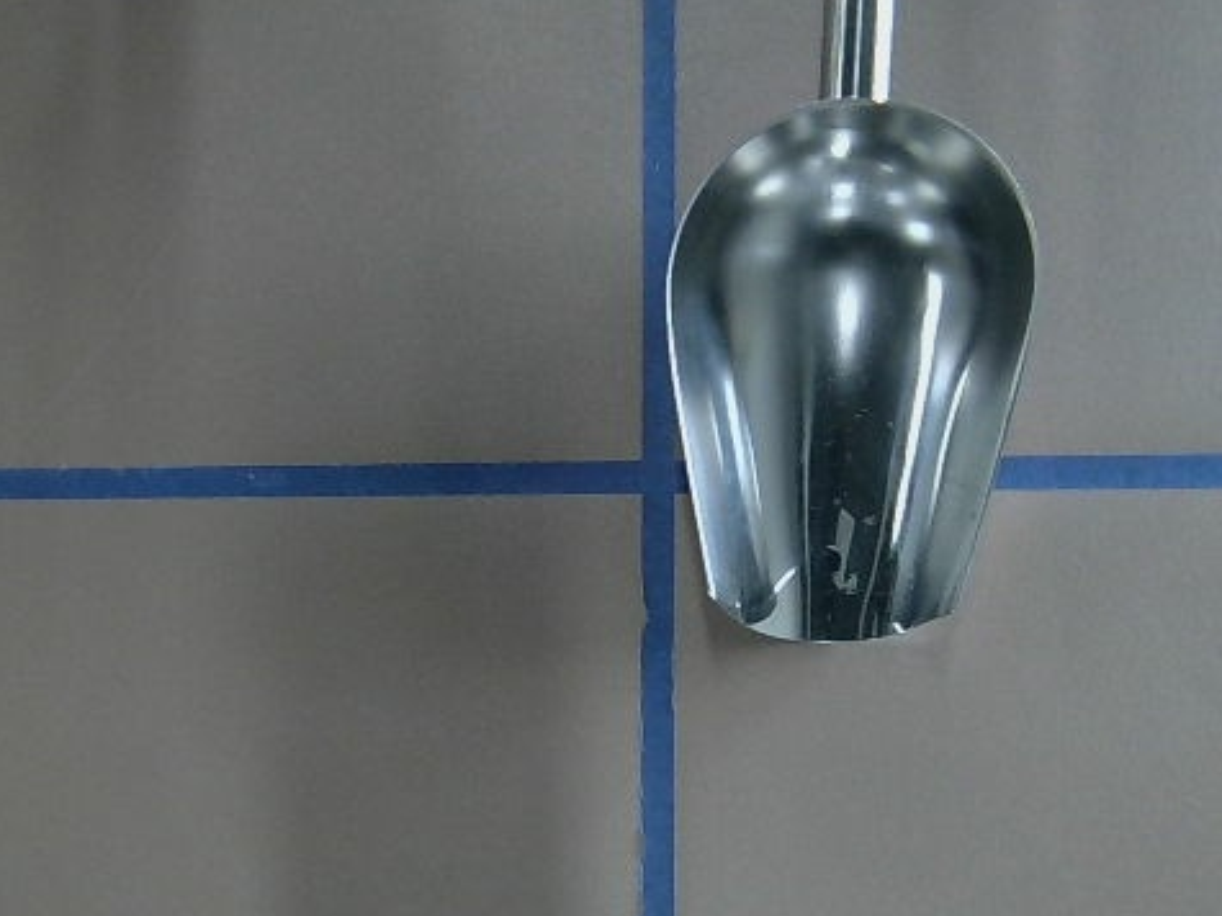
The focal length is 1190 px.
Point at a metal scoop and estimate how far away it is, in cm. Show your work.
Pixel: (850, 394)
Endpoints: (667, 285), (1032, 285)
Size in the image = 1032 − 667 = 365 px
Actual size ≈ 9.6 cm
Distance = focal length × actual size ÷ size in the image = 1190 × 9.6 ÷ 365 = 31.3 cm
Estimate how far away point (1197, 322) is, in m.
0.35
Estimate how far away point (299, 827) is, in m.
0.37
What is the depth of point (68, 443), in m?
0.38
